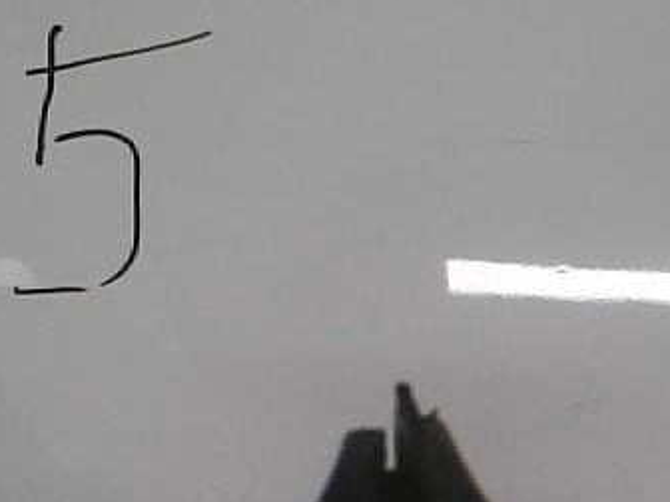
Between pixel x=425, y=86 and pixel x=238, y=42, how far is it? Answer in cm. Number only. 8.0
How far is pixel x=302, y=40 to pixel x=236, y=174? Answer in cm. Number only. 6.0
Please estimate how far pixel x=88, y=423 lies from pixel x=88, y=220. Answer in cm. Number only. 8.1
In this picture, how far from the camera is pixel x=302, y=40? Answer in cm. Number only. 39.7
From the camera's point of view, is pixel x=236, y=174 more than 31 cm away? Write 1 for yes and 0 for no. 1
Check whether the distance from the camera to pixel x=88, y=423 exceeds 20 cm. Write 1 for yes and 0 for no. 1
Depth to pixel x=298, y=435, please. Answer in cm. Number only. 37.7
